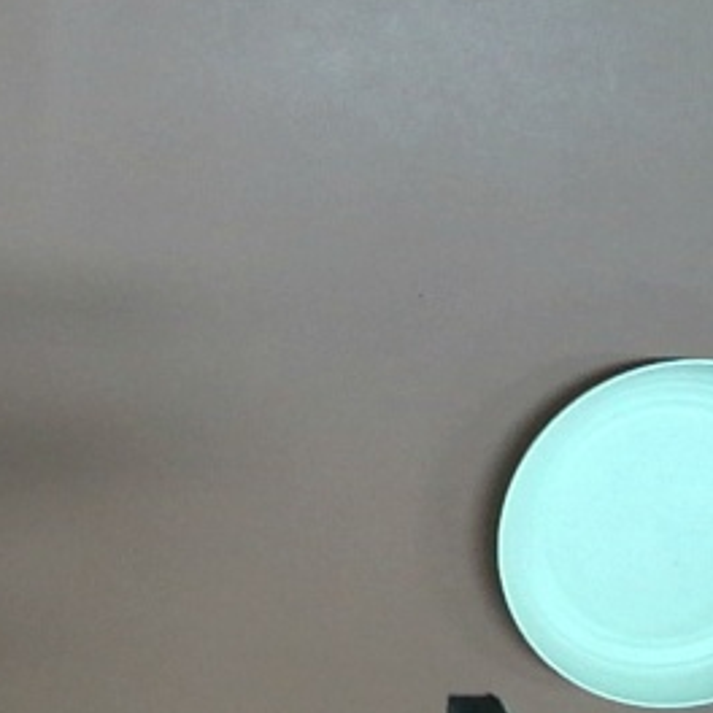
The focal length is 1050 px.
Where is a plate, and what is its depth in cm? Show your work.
Position in the image: (684, 509)
Opposite edges: (681, 360), (681, 706)
Apparent size = 706 - 360 = 346 px
Physical size ≈ 22.4 cm
Depth = focal length * physical size / apparent size = 1050 * 22.4 / 346 = 68.0 cm
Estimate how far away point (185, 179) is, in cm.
62.2
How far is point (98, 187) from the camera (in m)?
0.624
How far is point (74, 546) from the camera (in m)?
0.667
